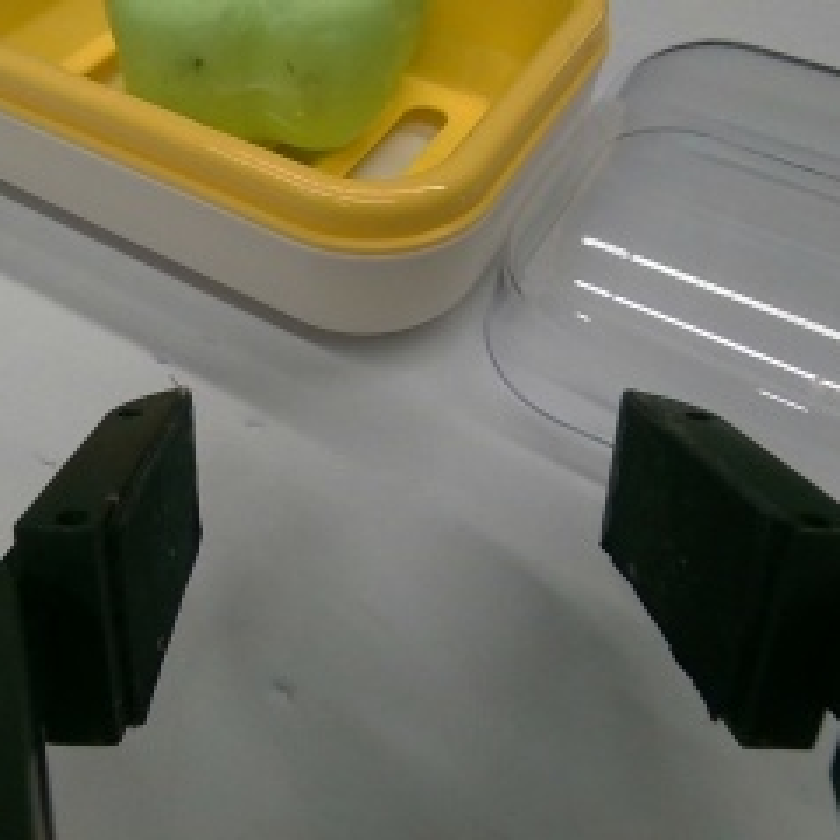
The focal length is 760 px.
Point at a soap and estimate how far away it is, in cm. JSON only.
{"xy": [271, 61], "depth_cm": 13.3}
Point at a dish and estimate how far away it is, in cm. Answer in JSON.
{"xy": [173, 194], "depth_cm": 12.7}
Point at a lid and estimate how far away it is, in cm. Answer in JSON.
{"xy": [824, 299], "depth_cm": 14.9}
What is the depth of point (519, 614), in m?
0.114
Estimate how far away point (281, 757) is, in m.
0.102
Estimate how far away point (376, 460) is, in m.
0.129
